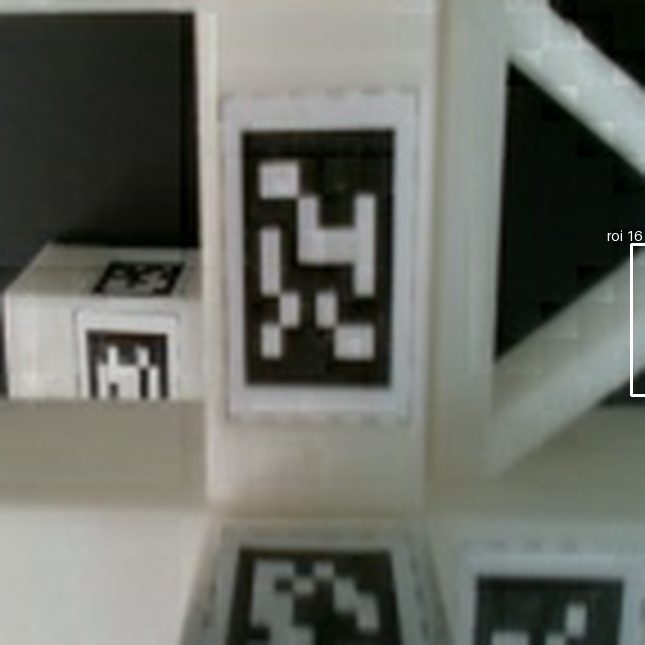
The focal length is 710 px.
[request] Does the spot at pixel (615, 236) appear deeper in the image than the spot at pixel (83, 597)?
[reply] Yes.
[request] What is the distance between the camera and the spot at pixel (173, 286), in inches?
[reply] 6.6
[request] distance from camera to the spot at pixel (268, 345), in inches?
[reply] 4.0
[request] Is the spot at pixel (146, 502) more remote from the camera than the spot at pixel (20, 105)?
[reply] No.
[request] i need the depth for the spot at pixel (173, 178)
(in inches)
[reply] 7.6
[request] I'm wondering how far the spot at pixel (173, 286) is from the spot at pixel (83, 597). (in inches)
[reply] 3.2
